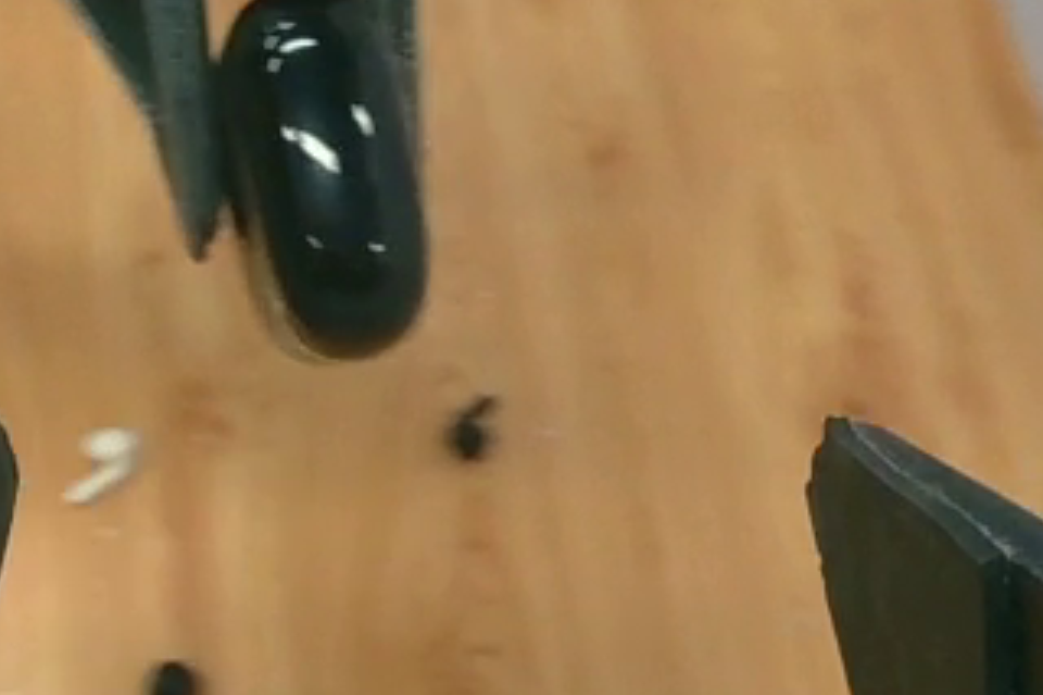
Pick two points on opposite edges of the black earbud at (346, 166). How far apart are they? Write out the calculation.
Physical size: about 2.5 cm
Opposite edges: (233, 185), (413, 156)
Size in pixels = sqrt((413 - 233)^2 + (185 - 156)^2) = 182 px
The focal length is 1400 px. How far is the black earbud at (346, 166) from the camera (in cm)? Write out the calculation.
Depth = focal length * physical size / size in pixels = 1400 * 2.5 / 182 = 19.2 cm
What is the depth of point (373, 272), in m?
0.183
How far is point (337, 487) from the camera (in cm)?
53.7
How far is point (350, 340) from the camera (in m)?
0.187
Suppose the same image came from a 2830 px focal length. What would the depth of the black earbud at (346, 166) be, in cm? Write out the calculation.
Depth = focal length * physical size / size in pixels = 2830 * 2.5 / 182 = 38.9 cm
